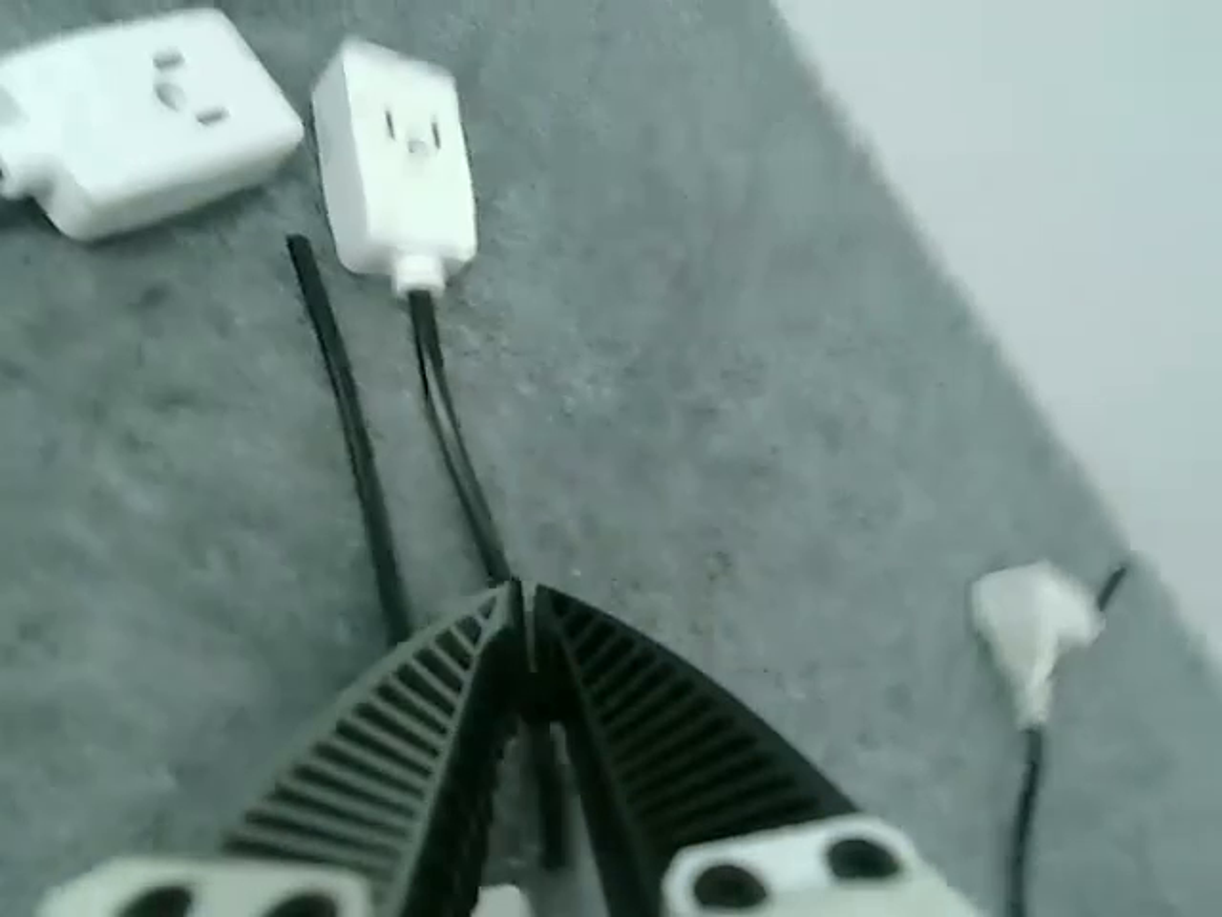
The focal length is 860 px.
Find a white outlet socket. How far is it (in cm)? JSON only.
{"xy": [392, 161], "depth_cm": 18.3}
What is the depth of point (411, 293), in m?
0.187
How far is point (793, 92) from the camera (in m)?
0.373
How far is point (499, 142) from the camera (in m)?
0.237
